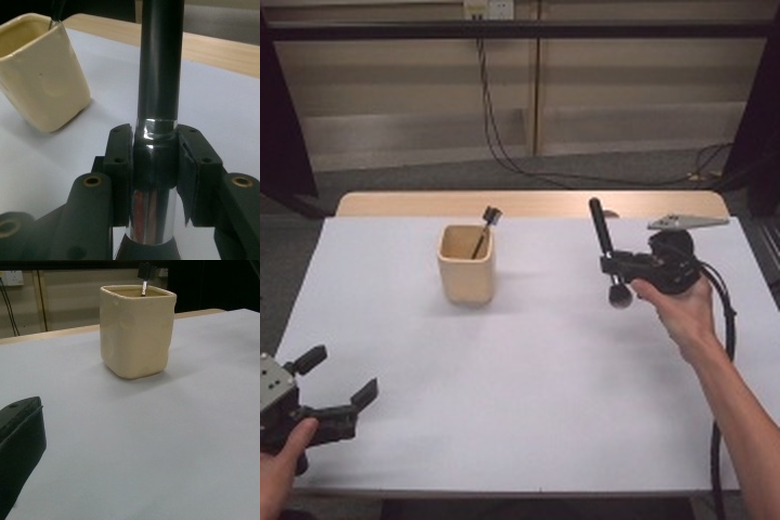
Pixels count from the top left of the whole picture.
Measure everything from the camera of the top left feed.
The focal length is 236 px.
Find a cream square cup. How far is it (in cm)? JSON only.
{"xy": [35, 76], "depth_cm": 23.1}
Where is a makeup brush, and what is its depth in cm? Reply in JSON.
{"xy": [160, 65], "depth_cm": 7.5}
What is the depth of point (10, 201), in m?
0.236
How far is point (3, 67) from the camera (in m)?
0.211
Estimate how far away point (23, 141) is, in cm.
28.9
